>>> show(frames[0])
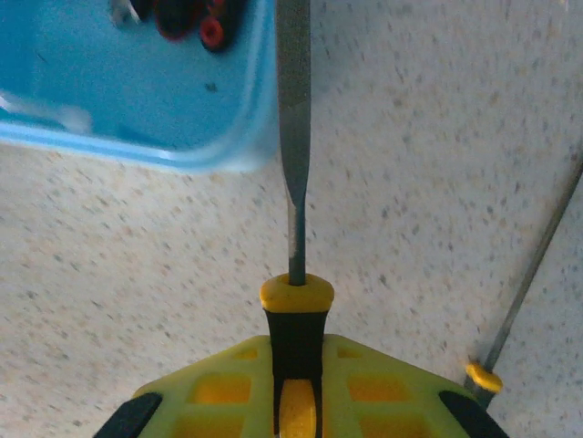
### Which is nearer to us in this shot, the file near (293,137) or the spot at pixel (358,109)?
The file near (293,137).

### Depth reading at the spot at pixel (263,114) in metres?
About 0.106m.

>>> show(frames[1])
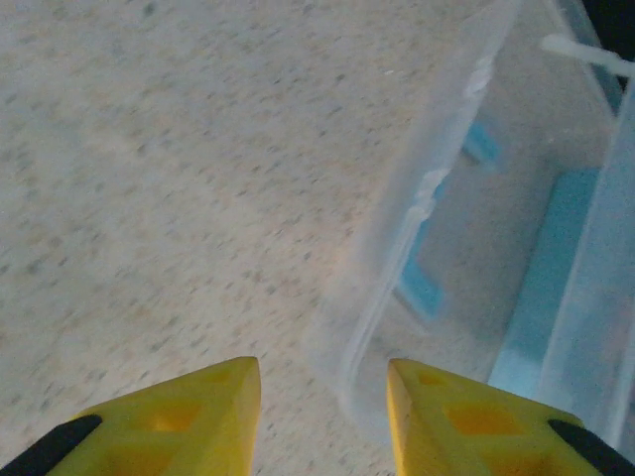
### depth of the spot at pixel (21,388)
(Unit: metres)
About 0.134m.

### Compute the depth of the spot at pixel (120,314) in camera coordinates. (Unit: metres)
About 0.150m.

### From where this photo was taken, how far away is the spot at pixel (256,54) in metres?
About 0.179m.

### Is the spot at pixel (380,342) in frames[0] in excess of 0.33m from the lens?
No.

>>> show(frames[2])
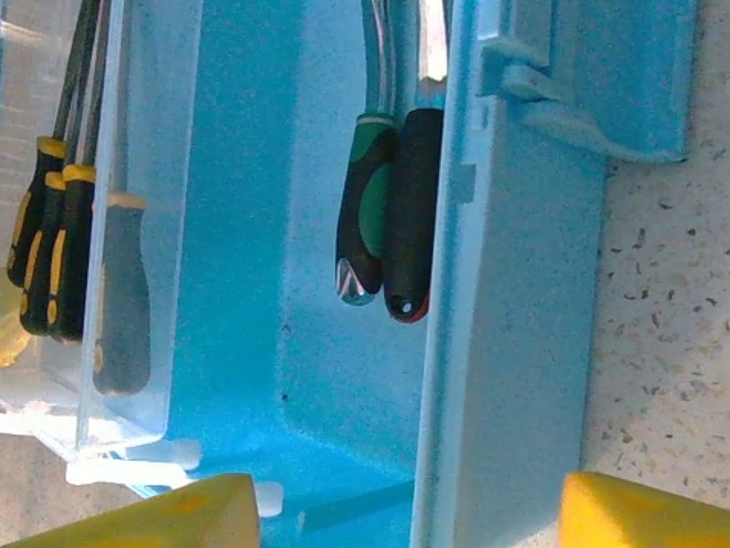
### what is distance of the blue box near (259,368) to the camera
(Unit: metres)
About 0.249m.

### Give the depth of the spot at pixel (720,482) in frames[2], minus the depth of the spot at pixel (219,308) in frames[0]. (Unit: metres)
-0.047m.

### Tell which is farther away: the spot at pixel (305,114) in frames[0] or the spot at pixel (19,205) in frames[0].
The spot at pixel (19,205) in frames[0].

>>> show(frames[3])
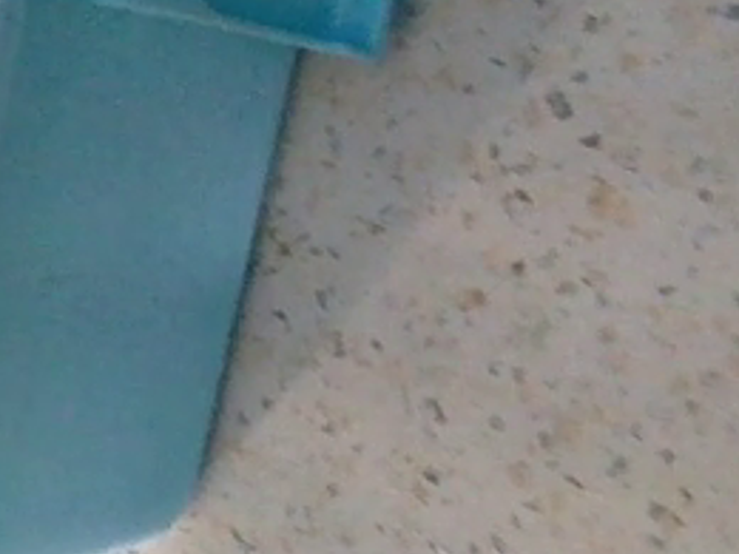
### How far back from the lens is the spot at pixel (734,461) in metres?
About 0.152m.

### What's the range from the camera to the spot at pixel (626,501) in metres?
About 0.161m.

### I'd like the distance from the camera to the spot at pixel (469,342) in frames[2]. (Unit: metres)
About 0.104m.

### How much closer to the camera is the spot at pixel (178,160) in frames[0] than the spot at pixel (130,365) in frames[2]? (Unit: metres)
0.061m.

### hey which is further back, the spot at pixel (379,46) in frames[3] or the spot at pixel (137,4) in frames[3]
The spot at pixel (379,46) in frames[3].

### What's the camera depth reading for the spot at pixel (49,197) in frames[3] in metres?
About 0.156m.

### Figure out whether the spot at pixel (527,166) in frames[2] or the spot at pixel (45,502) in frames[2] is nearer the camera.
The spot at pixel (527,166) in frames[2].

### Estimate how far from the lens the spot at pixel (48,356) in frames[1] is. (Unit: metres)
About 0.138m.

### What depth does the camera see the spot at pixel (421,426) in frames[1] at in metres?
About 0.065m.

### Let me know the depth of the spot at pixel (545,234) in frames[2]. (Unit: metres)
About 0.128m.

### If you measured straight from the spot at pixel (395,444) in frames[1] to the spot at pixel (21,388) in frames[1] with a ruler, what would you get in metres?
About 0.130m.

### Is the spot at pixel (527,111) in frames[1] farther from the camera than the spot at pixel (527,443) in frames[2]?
Yes.

